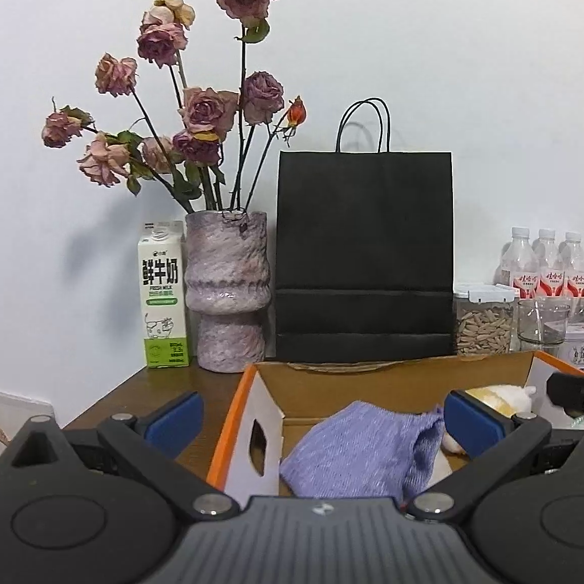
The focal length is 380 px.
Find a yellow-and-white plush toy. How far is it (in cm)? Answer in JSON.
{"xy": [505, 397], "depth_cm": 32.7}
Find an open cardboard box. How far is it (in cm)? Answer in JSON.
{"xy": [247, 417], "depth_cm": 28.3}
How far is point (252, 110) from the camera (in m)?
0.443
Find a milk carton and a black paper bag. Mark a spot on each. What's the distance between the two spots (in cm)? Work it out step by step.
Milk carton: pixel (163, 296), depth ≈ 56.1 cm
Black paper bag: pixel (363, 260), depth ≈ 53.4 cm
Gap across the image ≈ 31.3 cm
Depth gap = 56.1 - 53.4 = 2.7 cm
Total distance = √(gap across the image² + depth gap²) = √(31.3² + 2.7²) = 31.4 cm
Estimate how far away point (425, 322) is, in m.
0.537
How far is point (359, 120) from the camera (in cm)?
60.8
